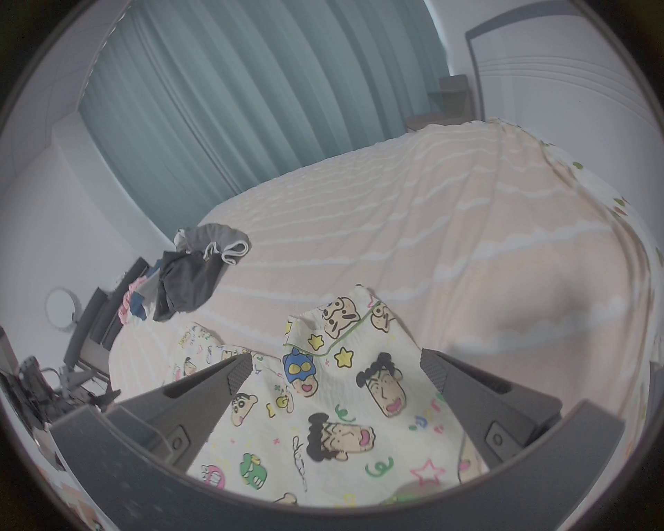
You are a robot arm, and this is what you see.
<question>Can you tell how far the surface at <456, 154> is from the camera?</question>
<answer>Around 24.6 cm</answer>
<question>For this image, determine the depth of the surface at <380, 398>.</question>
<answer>Around 12.9 cm</answer>
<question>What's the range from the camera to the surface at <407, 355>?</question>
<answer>Around 14.2 cm</answer>
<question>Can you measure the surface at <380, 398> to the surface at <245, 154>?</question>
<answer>Around 155.7 cm</answer>
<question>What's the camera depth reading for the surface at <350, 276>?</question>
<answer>Around 27.1 cm</answer>
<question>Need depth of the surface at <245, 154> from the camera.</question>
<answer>Around 114.7 cm</answer>
